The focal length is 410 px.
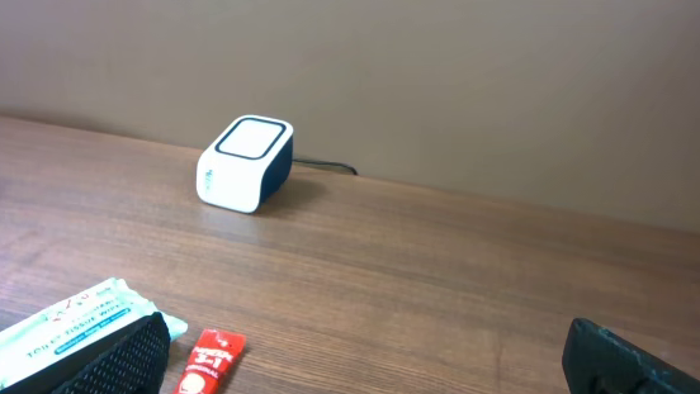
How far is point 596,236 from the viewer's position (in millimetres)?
536

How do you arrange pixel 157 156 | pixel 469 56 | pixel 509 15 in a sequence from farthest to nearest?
pixel 157 156 → pixel 469 56 → pixel 509 15

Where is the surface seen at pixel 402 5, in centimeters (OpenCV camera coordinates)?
(6.9, -25.1, 52.9)

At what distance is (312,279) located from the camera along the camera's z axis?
410 mm

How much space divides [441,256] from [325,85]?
30.4 cm

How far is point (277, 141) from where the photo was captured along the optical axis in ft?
1.746

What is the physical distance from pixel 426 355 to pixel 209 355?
6.57 inches

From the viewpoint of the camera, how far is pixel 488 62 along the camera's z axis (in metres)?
0.535

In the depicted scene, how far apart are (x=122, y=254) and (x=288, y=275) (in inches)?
6.68

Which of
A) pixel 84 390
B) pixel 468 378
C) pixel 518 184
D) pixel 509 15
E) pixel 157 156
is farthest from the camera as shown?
pixel 157 156

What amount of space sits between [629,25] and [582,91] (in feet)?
0.297

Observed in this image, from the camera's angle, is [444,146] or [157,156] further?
[157,156]

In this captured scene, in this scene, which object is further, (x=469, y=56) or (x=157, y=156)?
(x=157, y=156)

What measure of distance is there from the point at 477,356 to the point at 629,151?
39.9cm

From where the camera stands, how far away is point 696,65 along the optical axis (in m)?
0.481

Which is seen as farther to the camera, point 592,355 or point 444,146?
point 444,146

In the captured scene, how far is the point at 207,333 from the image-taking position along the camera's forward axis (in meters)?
0.324

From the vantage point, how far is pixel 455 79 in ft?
1.821

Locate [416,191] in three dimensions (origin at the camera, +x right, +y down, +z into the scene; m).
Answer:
(0.100, -0.008, 0.609)

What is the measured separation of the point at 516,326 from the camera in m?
0.372

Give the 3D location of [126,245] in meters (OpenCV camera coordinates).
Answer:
(-0.232, 0.050, 0.437)

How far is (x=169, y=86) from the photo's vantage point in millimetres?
663

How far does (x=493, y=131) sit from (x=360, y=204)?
217 millimetres
